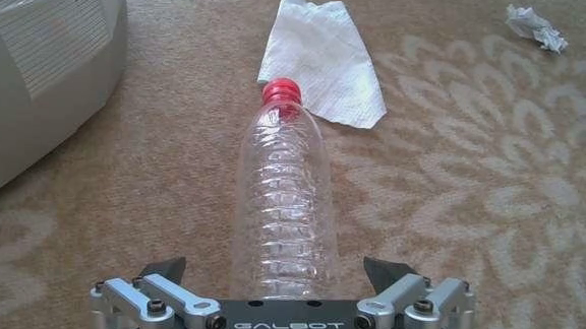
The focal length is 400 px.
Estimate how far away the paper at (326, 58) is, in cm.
40.4
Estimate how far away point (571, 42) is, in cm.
46.1
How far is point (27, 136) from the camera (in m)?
0.276
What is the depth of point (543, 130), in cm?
36.4
